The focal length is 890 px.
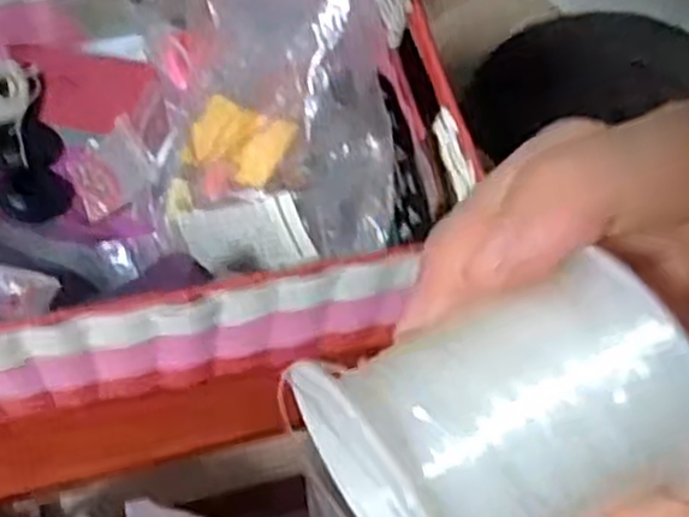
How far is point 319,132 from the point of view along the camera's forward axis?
53.1 cm

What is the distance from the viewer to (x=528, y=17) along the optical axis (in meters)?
1.431

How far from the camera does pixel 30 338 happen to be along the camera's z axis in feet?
1.452

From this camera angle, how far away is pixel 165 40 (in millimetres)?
581

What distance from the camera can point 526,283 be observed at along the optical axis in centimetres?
13.3

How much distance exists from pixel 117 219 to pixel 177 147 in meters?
0.069

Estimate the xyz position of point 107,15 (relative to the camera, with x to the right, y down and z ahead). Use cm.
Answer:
(-16.5, -16.8, 60.2)

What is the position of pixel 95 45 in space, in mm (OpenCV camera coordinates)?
(-175, -149, 607)

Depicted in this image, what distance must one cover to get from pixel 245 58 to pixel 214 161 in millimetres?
75

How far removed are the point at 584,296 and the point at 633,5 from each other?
130.1 centimetres

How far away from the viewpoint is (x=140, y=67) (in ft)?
1.989

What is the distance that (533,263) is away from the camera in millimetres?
133

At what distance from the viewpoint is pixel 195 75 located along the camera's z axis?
0.566 metres

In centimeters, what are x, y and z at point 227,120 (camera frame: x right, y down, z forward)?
(-7.4, -8.5, 54.9)

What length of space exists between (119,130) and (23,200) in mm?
80

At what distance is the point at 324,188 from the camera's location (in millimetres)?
531
